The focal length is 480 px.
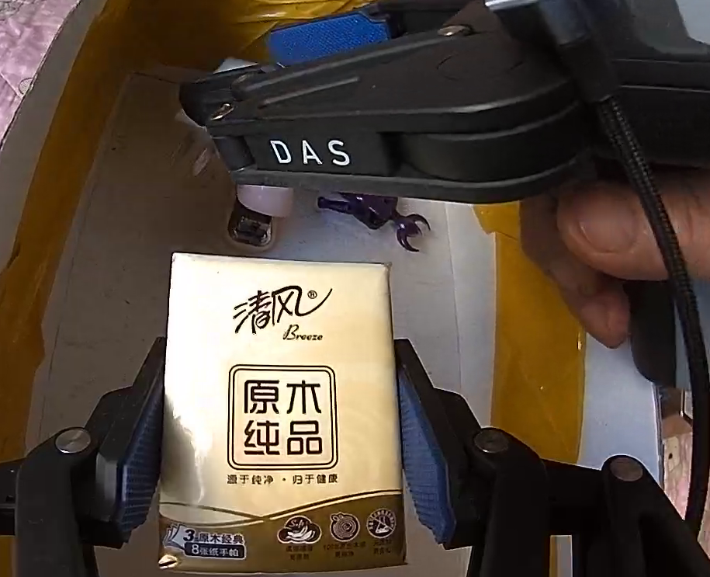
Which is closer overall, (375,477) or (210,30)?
(375,477)

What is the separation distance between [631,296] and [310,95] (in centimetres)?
10.9

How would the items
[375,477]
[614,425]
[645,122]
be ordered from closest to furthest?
[645,122]
[375,477]
[614,425]

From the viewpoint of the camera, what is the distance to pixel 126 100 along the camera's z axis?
223mm

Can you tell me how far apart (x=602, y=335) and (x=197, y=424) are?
0.387ft

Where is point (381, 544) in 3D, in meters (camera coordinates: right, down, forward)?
(0.007, 0.053, 0.089)

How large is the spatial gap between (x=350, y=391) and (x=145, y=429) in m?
0.042

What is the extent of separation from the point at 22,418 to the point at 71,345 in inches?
1.93

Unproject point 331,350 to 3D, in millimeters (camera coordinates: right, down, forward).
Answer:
(-5, 13, 102)

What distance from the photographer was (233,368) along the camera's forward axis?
0.097m

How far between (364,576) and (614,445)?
0.132 m

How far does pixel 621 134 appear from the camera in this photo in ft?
0.232

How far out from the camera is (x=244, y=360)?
0.098 m

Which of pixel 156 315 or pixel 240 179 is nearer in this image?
pixel 240 179

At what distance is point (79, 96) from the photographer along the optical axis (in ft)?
0.456

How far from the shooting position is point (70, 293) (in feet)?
0.613

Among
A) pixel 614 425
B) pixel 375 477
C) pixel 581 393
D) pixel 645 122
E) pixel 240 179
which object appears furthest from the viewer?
pixel 581 393

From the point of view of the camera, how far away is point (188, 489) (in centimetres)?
8.6

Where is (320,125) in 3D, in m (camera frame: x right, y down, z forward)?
(-0.006, -0.032, 0.089)

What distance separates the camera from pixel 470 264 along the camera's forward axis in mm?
289

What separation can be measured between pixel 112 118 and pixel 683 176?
0.804 ft

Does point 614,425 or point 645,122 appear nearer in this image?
point 645,122

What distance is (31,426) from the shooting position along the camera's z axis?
0.150 m
